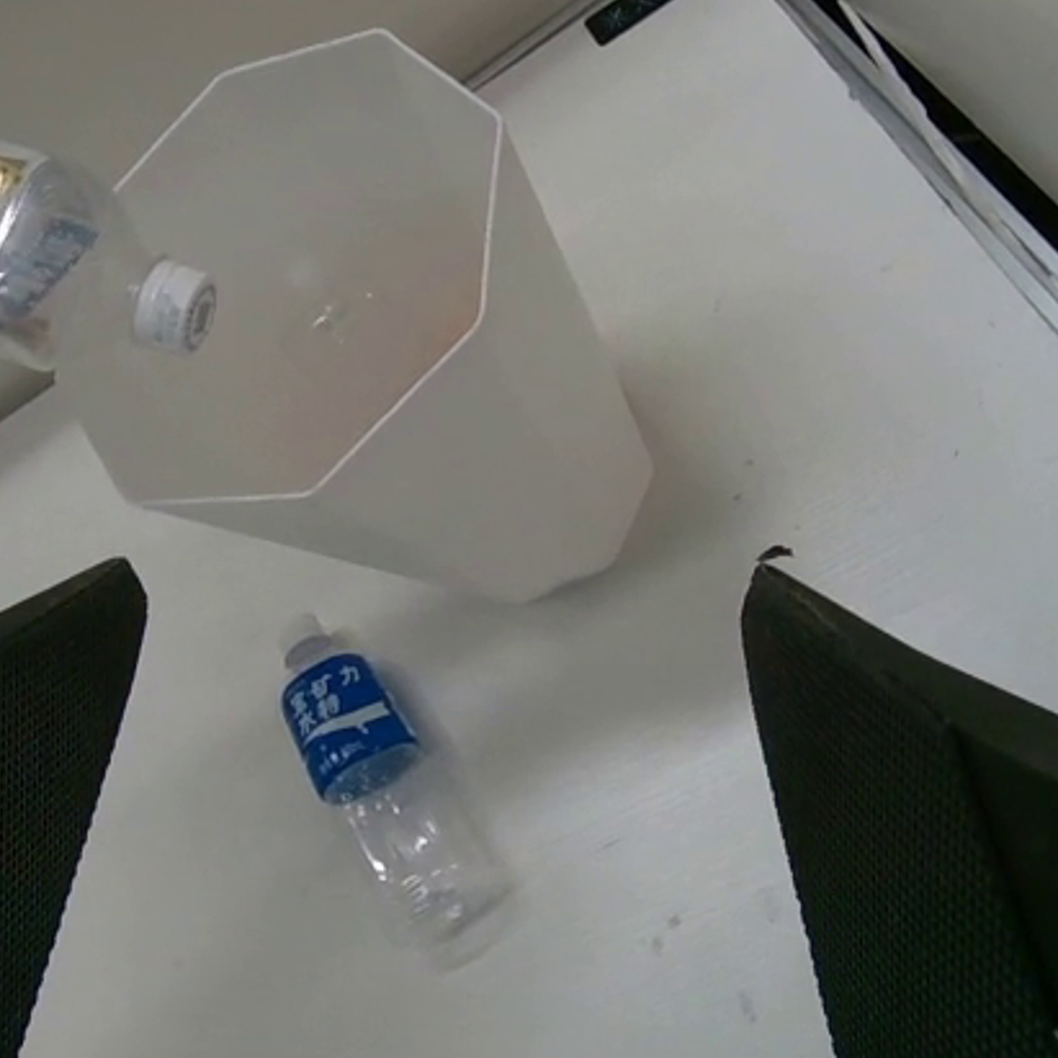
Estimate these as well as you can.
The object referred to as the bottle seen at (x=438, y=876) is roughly 0.24 m long.
